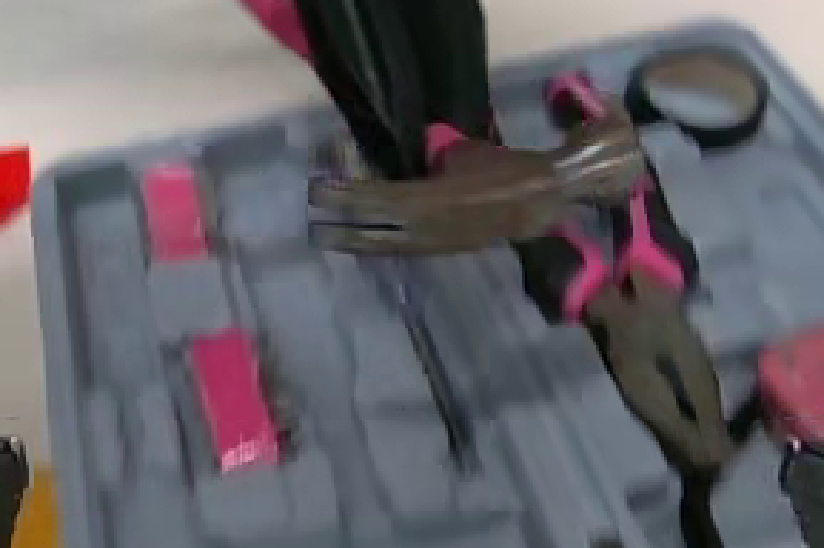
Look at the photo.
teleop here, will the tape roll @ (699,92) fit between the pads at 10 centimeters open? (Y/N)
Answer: Y
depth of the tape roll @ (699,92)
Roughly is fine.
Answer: about 36 centimeters
